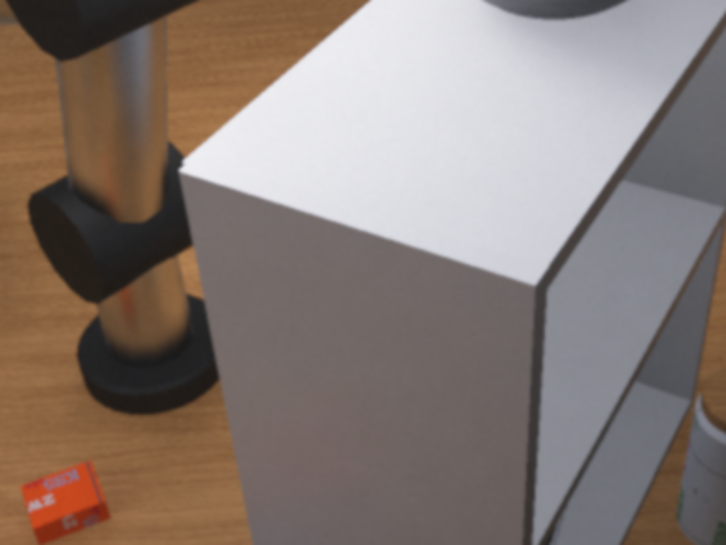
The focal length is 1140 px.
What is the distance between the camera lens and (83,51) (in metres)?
0.749

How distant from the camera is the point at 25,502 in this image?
94.5 centimetres

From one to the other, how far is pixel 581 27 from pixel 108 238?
0.435 metres

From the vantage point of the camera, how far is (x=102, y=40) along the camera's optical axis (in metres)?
0.753

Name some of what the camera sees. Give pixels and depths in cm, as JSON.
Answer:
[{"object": "box", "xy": [65, 502], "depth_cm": 94.2}]

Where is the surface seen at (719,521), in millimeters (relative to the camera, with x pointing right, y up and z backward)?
(269, -188, -866)

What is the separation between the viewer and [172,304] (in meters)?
1.015

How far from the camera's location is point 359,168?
563 mm

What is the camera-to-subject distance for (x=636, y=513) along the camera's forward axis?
0.921 meters

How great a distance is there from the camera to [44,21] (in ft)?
2.483

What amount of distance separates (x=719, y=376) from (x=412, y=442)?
330mm

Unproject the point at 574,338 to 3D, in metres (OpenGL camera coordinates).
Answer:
(0.141, -0.044, -0.765)

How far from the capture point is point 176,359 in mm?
1047
